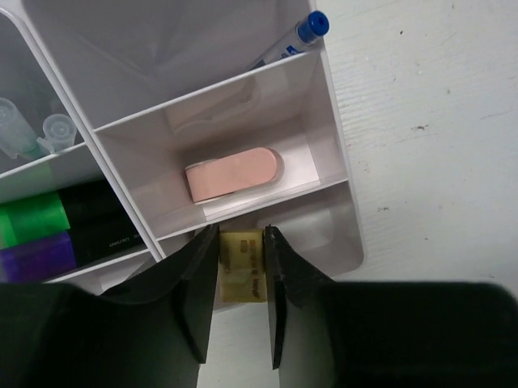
### I'm curious how wide the tan eraser is.
Maybe 21 mm.

### Can u tell how long the tan eraser is
I'd say 61 mm.

